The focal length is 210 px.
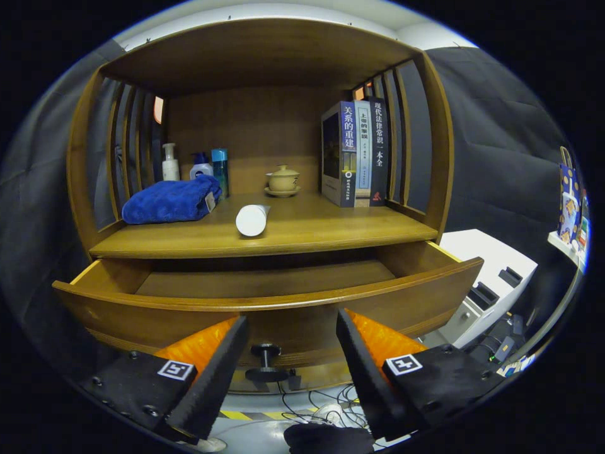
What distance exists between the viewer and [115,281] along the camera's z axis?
229mm

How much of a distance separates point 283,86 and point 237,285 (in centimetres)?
61.5

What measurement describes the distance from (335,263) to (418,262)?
17.6cm

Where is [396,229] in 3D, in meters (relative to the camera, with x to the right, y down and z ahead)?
(0.143, 0.003, 0.293)

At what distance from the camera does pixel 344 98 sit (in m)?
0.51

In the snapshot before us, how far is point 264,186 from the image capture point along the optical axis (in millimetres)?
585

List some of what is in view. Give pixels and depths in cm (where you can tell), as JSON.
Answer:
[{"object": "folded blue towel", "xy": [171, 200], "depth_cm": 30.5}, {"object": "white cylinder", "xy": [252, 219], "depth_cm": 24.9}, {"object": "wooden drawer", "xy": [183, 309]}, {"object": "countertop", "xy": [321, 233], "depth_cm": 27.5}, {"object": "saucer", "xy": [283, 193], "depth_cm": 49.7}]

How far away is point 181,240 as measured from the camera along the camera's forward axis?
0.25m

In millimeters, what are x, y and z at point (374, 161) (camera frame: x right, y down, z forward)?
(146, -154, 383)

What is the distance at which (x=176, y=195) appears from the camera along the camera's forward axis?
1.039 ft

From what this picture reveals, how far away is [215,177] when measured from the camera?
0.49 meters

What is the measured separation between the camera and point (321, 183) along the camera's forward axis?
0.61 meters

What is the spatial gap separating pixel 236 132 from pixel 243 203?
0.835ft

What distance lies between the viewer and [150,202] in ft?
1.00

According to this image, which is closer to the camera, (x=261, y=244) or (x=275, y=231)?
(x=261, y=244)

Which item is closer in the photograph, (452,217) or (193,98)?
(193,98)

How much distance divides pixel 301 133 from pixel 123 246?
53.8 centimetres

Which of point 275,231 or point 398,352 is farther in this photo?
point 275,231
